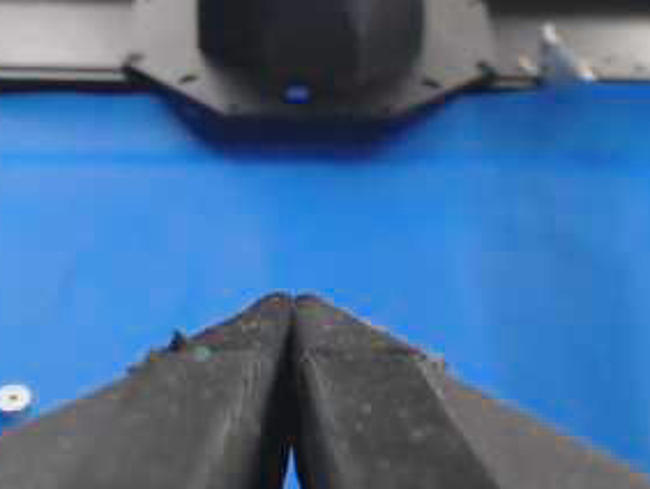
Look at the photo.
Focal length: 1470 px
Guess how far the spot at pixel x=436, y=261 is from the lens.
Roughly 64.4 cm.
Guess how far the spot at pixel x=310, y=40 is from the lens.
Roughly 73.1 cm.
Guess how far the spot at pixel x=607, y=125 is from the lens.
Roughly 74.8 cm.
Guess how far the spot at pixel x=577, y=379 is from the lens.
Roughly 57.3 cm.
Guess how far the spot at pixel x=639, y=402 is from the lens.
Roughly 56.1 cm.
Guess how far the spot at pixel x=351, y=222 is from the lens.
Roughly 66.9 cm.
